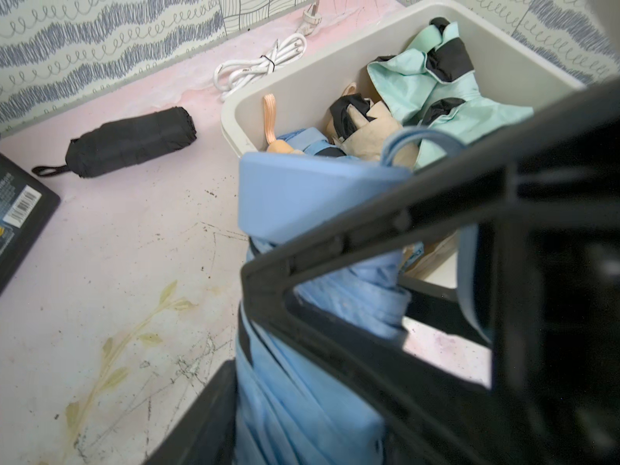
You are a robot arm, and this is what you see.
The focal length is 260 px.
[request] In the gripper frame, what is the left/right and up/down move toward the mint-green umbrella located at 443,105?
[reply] right by 13.7 centimeters, up by 7.1 centimeters
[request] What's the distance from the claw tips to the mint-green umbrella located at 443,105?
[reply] 27.1 centimeters
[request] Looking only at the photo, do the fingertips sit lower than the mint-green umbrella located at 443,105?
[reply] yes
